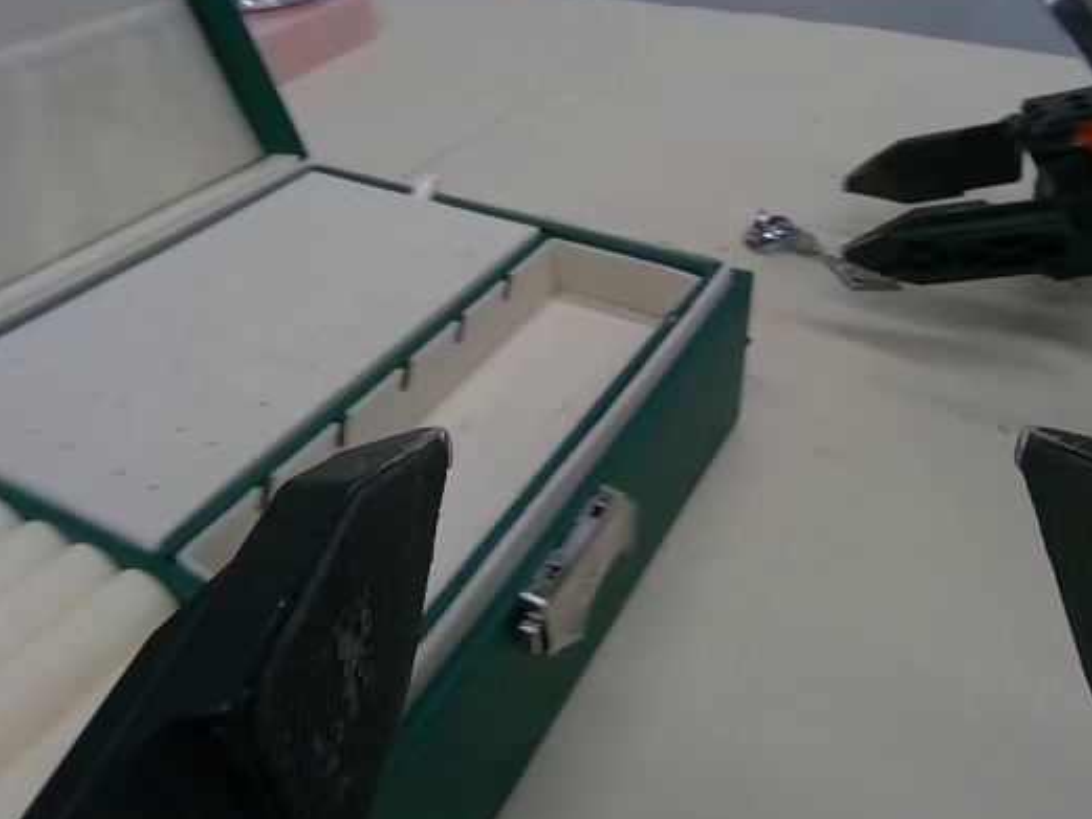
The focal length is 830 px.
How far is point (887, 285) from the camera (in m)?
0.331
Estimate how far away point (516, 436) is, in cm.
20.7
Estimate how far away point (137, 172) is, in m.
0.262
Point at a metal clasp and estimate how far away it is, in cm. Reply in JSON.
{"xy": [558, 600], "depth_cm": 15.3}
